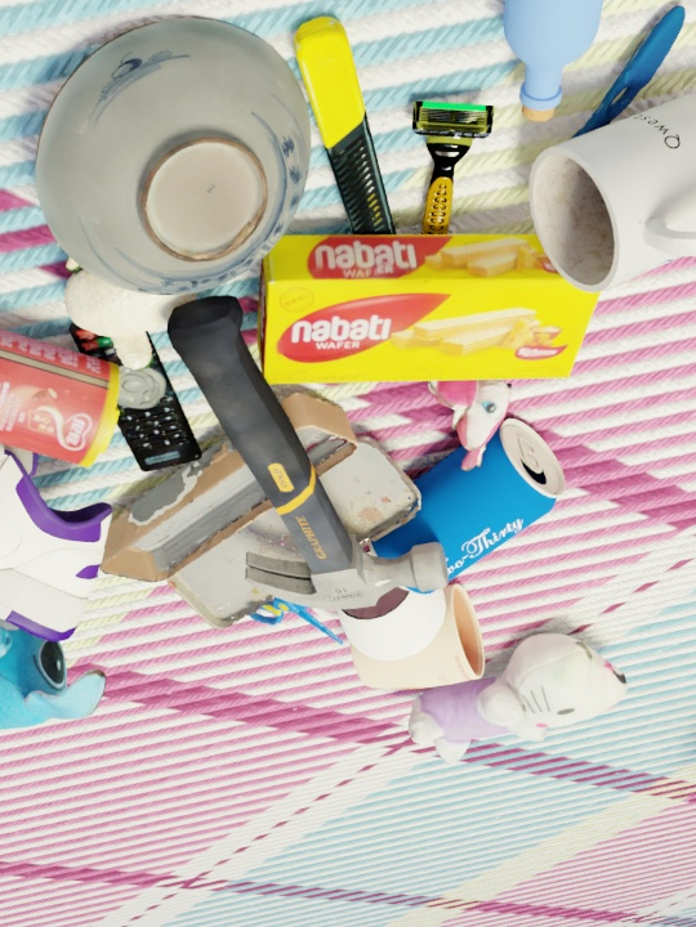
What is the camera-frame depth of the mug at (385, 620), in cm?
100.1
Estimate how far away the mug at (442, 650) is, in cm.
107.4
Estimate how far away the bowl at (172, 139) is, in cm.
60.4
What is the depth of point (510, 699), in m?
1.147
